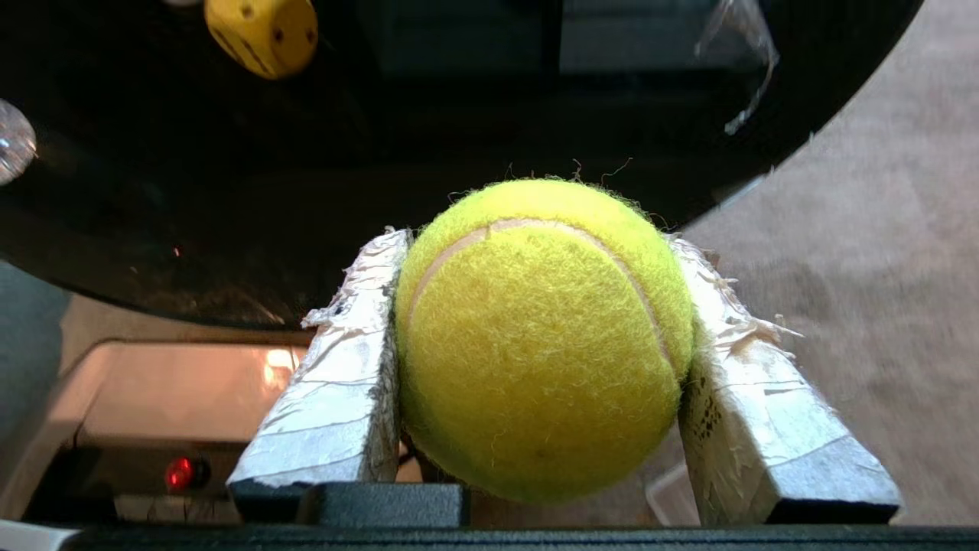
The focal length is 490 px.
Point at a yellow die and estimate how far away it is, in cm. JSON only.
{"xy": [263, 29], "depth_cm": 30.3}
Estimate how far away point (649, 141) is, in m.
0.308
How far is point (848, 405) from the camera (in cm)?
64.3
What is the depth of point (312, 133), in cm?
32.9
